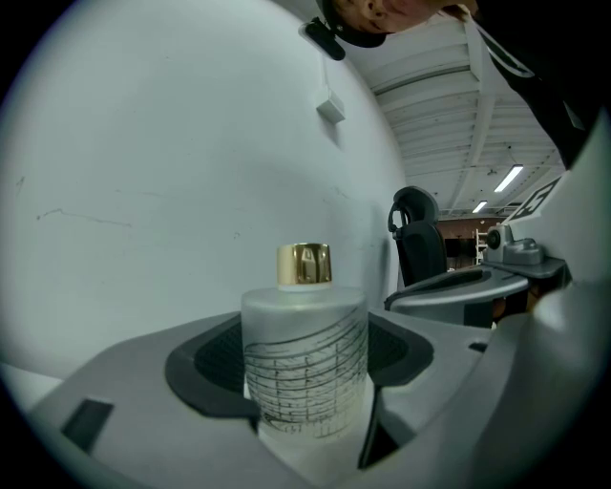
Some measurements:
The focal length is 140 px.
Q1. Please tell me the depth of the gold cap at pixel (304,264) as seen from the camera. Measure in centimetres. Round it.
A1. 7 cm.

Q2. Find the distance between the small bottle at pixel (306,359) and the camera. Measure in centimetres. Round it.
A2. 5 cm.

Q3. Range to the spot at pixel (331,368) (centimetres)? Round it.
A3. 5 cm.

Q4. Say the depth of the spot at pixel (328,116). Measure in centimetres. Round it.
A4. 33 cm.

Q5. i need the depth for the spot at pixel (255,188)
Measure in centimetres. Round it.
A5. 19 cm.

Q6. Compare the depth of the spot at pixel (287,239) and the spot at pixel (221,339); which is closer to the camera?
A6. The spot at pixel (221,339).

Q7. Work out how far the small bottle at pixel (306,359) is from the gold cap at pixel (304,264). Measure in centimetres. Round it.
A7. 4 cm.

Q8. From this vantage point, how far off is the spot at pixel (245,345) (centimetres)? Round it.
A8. 6 cm.

